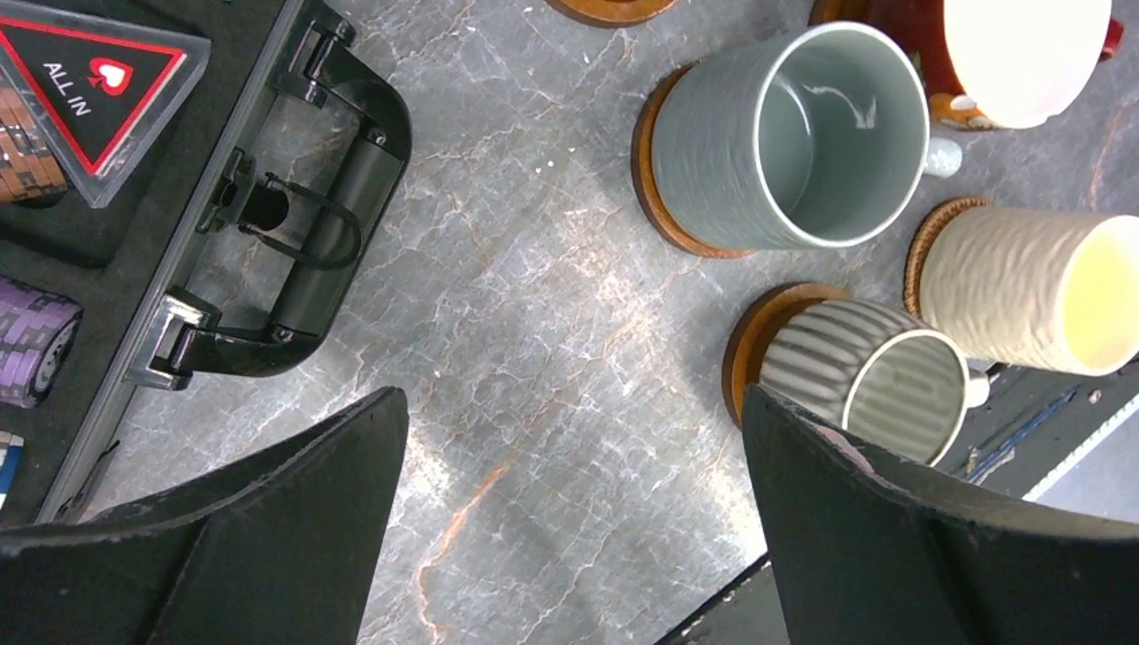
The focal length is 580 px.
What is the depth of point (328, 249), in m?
0.250
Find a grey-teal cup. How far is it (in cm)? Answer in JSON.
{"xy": [793, 128], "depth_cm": 32.1}
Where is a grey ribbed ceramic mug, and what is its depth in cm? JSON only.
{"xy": [860, 363], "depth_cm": 28.0}
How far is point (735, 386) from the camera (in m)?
0.347
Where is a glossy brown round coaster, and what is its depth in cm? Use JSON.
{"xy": [681, 241], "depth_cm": 31.9}
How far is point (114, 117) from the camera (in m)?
0.197
